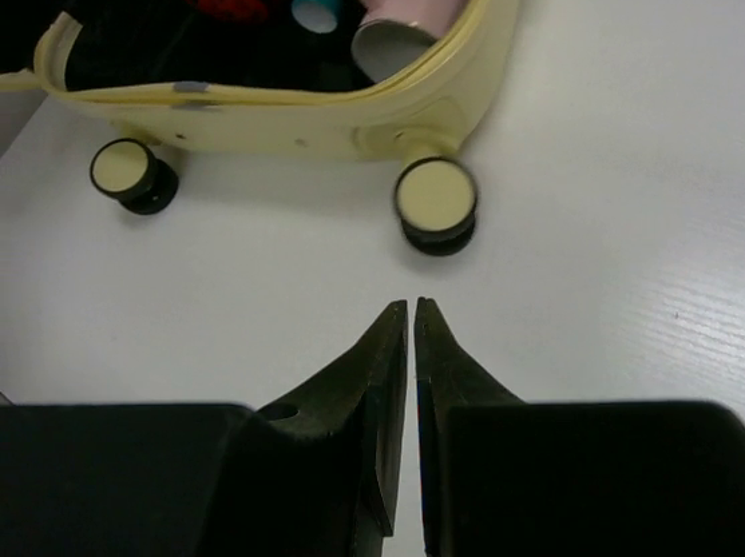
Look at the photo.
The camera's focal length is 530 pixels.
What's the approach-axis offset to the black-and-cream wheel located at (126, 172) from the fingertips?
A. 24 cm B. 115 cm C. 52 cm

A.

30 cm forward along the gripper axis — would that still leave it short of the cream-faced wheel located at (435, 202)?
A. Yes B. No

B.

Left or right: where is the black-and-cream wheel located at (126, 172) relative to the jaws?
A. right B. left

B.

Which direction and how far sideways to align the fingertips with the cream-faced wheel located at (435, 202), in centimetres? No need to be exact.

Right by 1 cm

